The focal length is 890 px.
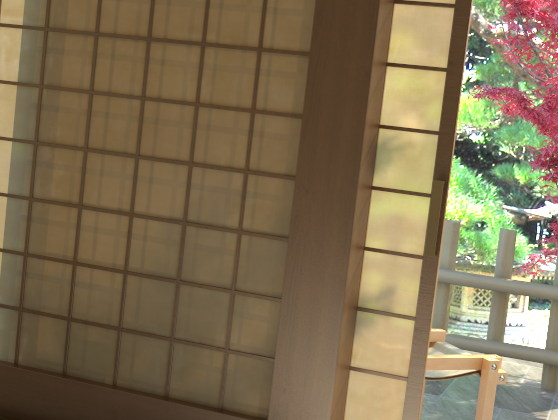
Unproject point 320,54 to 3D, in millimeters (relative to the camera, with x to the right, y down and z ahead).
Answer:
(163, -601, 3426)

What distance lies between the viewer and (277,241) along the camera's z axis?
11.9 feet

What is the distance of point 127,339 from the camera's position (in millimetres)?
3915

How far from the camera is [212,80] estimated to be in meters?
3.71

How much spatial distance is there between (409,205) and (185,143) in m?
0.98

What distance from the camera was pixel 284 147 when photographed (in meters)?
3.60

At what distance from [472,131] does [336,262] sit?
6216 mm

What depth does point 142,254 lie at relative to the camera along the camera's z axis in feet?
12.7

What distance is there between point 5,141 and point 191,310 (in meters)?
1.16

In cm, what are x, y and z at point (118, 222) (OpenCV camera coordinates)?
(-69, 5, 391)

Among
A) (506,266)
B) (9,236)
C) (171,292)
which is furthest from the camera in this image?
(506,266)

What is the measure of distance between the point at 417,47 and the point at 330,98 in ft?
1.36

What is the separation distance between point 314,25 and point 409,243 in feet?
3.07

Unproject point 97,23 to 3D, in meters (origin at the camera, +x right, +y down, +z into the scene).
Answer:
(-0.77, -0.80, 3.90)

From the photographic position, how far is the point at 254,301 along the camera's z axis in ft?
12.1

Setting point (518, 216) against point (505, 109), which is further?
point (518, 216)

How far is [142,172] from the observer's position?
152 inches

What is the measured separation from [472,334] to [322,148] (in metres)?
6.49

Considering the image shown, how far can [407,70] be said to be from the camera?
351 cm

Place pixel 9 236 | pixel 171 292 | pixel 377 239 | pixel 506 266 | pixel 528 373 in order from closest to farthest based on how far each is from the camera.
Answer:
pixel 377 239 → pixel 171 292 → pixel 9 236 → pixel 506 266 → pixel 528 373

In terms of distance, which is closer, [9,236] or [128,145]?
[128,145]

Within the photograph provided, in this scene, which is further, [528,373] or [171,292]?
[528,373]

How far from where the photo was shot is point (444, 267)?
607 cm
